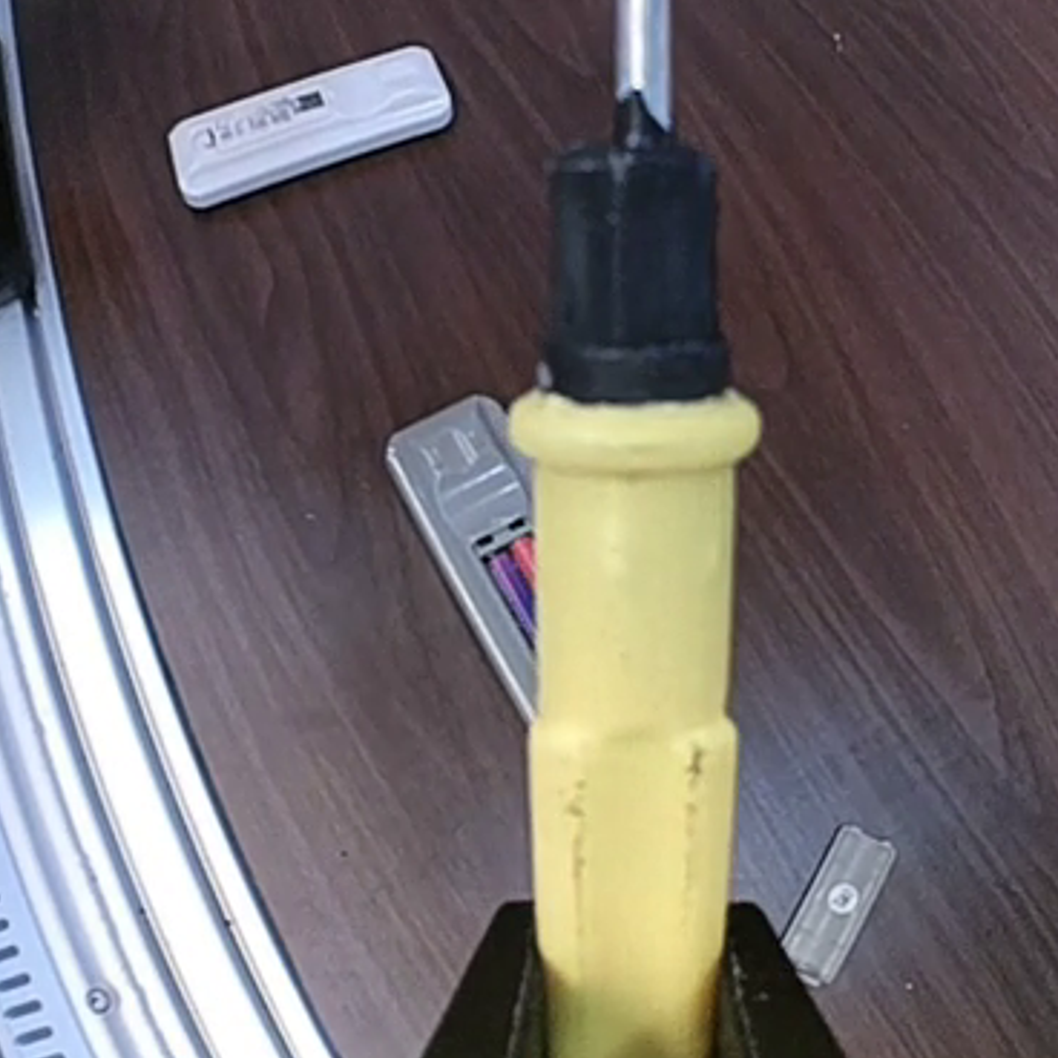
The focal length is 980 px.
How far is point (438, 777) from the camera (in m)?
0.330
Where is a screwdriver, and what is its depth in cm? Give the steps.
Location: (636, 432)
Edges: (513, 434), (757, 434)
Size in pixels = 757 - 513 = 244 px
Real size ≈ 1.8 cm
Depth = focal length × real size / size in pixels = 980 × 1.8 / 244 = 7.2 cm
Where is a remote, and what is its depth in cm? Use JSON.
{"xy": [265, 139], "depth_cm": 40.8}
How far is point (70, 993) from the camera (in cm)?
28.0
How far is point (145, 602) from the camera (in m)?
0.345
